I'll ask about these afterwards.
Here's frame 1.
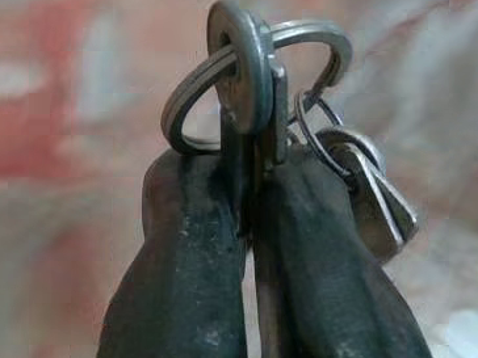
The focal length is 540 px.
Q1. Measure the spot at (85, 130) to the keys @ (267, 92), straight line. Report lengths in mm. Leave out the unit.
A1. 109

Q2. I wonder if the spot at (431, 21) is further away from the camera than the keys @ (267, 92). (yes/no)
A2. yes

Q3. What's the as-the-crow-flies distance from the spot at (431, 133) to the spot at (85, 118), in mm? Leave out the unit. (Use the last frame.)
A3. 287

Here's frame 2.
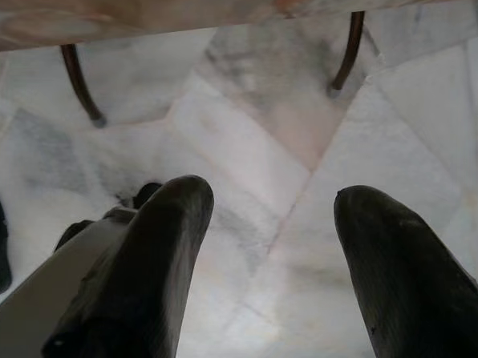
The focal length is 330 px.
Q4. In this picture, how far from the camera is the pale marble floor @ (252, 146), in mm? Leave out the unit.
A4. 626

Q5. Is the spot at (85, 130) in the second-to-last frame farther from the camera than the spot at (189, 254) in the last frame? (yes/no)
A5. yes

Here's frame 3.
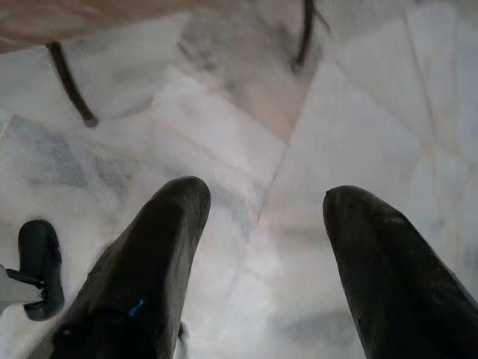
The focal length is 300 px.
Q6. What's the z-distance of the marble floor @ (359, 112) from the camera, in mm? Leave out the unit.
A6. 699

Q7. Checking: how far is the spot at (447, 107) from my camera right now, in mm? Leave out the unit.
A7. 782

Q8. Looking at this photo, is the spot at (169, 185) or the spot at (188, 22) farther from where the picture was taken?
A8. spot at (188, 22)

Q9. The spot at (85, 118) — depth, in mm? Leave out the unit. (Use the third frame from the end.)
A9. 170

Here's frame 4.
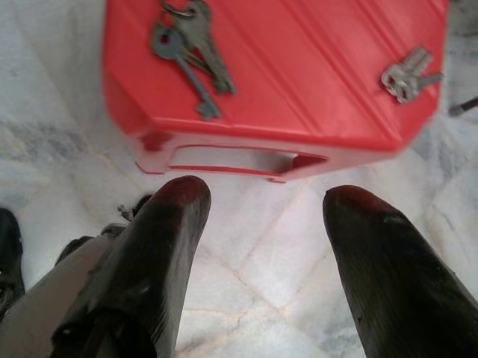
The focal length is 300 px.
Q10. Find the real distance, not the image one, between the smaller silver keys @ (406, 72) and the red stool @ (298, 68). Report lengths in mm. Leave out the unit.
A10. 93

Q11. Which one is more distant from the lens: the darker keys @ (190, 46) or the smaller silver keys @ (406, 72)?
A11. smaller silver keys

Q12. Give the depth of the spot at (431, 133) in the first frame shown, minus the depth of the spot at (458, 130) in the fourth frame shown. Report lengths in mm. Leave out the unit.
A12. -404

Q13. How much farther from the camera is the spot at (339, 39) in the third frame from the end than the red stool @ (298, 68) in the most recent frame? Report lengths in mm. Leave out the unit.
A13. 414

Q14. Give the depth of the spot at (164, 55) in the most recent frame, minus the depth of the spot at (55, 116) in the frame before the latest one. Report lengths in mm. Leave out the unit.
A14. -404

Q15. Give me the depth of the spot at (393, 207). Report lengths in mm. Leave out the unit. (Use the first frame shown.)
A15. 101

